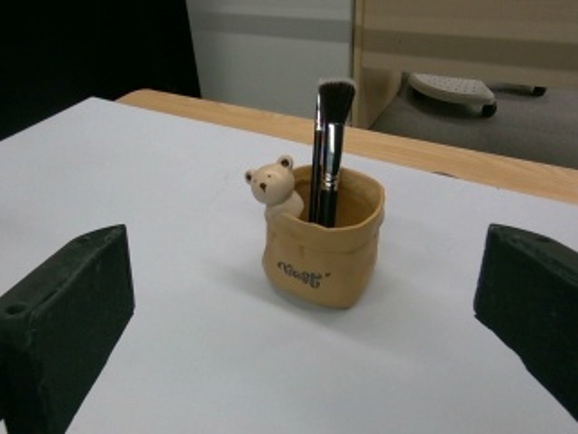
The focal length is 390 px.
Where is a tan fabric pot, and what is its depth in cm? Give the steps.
Pixel: (318, 261)
Edges: (267, 225), (376, 244)
Size in the image = √((376 - 267)² + (244 - 225)²) = 111 px
True size ≈ 7.0 cm
Depth = focal length × true size / size in the image = 390 × 7.0 / 111 = 24.6 cm
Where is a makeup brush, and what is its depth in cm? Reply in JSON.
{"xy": [336, 91], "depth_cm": 26.0}
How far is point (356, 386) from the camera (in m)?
0.232
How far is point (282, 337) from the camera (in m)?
0.263
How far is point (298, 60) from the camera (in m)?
1.525
